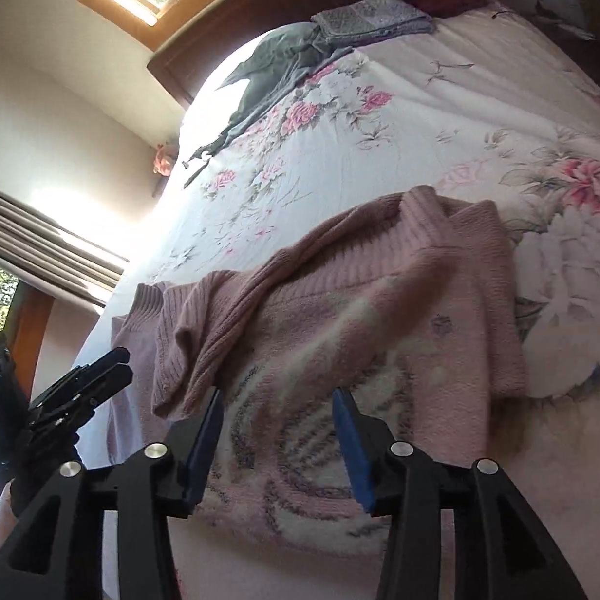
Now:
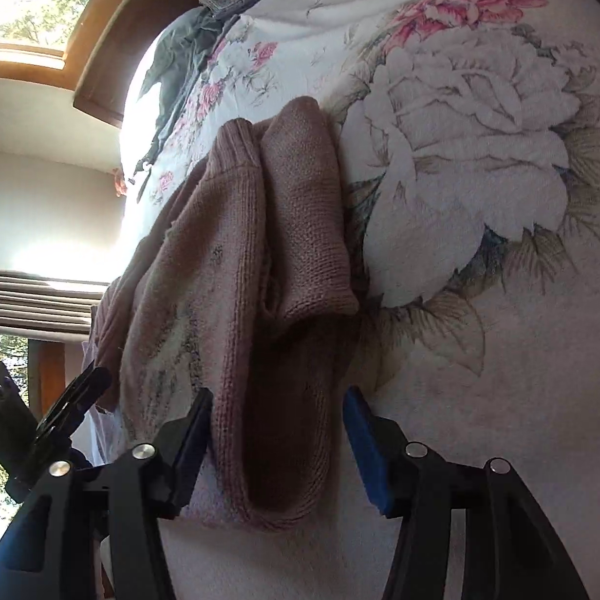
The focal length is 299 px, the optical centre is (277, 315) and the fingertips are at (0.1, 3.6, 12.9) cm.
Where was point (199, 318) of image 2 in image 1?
[417, 374]
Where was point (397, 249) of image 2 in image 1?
[545, 360]
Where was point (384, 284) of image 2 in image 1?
[531, 381]
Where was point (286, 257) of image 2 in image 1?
[495, 344]
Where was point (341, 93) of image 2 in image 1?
[518, 214]
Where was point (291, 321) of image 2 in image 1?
[498, 397]
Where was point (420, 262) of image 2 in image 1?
[556, 373]
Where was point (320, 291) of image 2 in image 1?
[522, 380]
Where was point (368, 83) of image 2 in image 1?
[547, 224]
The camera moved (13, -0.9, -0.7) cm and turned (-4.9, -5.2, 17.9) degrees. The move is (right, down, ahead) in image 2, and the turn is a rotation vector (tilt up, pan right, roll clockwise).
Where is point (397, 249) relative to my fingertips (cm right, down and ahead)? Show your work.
Match in image 1: (545, 360)
Lens distortion: too large to triangulate
Estimated depth ≈ 12.3 cm
Right of the camera ≈ 5.4 cm
Down from the camera ≈ -3.0 cm
From the fingertips = (right, down, depth) − fingertips = (5.4, -3.0, 12.3) − (0.1, 3.6, 12.9) = (5.3, -6.6, -0.6) cm
Between the fingers? no
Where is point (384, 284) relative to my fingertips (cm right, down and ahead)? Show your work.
Match in image 1: (531, 381)
Lens distortion: too large to triangulate
Estimated depth ≈ 12.9 cm
Right of the camera ≈ 4.9 cm
Down from the camera ≈ -1.4 cm
From the fingertips = (right, down, depth) − fingertips = (4.9, -1.4, 12.9) − (0.1, 3.6, 12.9) = (4.8, -5.0, 0.0) cm
Between the fingers? no
